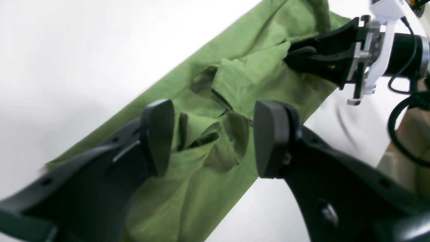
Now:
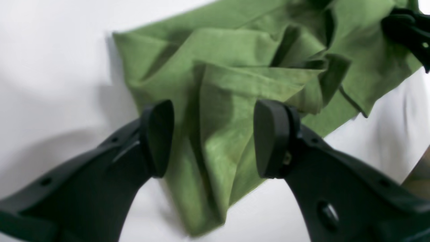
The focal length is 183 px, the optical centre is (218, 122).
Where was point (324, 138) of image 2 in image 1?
hidden
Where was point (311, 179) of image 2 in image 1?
on the gripper
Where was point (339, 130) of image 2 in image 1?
hidden
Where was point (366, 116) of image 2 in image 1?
hidden
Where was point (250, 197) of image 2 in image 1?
out of view
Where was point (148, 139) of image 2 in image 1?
on the gripper
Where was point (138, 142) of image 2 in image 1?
on the gripper
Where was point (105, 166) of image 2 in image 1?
on the gripper
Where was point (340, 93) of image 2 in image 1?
hidden
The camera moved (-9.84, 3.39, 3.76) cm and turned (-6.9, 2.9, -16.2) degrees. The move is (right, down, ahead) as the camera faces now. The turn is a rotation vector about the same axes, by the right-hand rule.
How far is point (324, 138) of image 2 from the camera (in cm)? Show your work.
Match in image 1: hidden, so can't triangulate
Depth ~ 22.0 cm
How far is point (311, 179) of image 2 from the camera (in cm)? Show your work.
Match in image 1: it moves with the camera, so can't triangulate
Depth ~ 7.4 cm
